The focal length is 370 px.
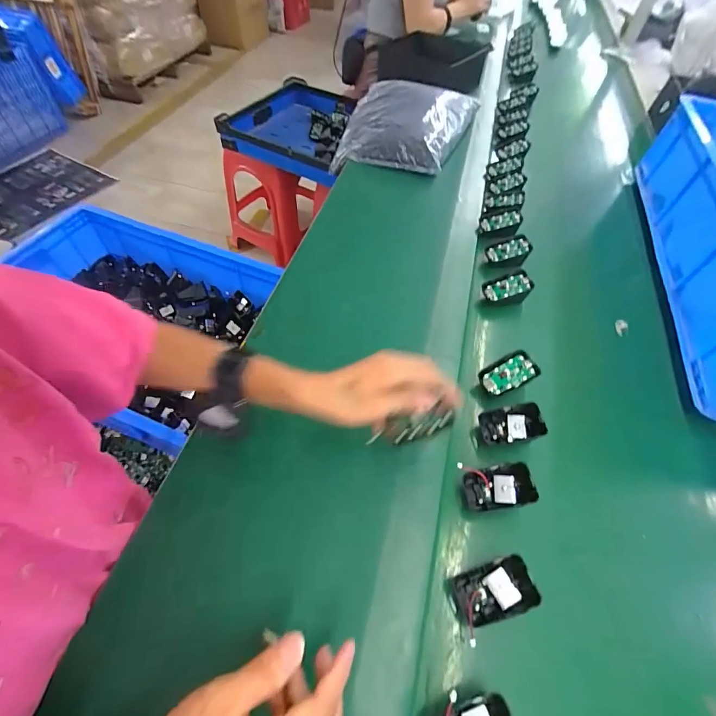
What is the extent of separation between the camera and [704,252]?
535 mm

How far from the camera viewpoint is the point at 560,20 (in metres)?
1.611

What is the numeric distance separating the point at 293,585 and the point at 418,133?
836 millimetres

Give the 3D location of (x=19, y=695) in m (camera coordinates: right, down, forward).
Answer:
(-0.243, 0.242, 0.264)

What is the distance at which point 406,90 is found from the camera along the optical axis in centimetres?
86.5

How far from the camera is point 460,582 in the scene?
35.0 cm

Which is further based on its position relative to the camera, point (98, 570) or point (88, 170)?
point (88, 170)

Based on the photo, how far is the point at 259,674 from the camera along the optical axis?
0.240 m

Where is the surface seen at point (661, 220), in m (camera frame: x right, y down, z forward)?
(0.537, -0.244, 0.649)

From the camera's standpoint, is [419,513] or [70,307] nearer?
[70,307]

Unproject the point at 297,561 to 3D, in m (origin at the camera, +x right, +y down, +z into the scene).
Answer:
(-0.063, 0.215, 0.387)

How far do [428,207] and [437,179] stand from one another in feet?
0.187

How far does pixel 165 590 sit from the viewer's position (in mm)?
357

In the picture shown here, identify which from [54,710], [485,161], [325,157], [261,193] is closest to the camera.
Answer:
[54,710]

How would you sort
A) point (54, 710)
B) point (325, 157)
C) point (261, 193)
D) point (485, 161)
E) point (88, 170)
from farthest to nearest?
point (88, 170)
point (261, 193)
point (325, 157)
point (485, 161)
point (54, 710)

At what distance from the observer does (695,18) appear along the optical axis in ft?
3.737

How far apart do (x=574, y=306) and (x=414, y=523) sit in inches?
22.03

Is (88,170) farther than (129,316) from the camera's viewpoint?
Yes

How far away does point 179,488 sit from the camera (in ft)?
1.310

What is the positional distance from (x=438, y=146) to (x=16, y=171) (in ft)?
7.584

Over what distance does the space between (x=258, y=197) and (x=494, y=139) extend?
4.052 ft

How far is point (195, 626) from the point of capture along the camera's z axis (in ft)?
1.135

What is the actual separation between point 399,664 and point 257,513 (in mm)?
195
